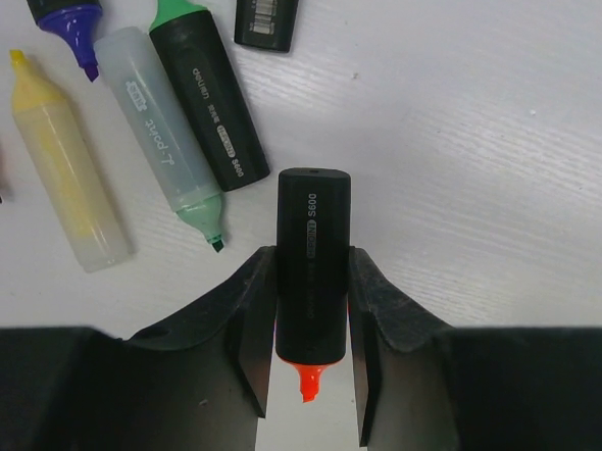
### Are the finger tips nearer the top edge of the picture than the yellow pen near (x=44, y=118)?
no

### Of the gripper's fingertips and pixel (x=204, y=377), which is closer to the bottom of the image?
pixel (x=204, y=377)

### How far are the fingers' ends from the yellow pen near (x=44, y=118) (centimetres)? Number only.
13.3

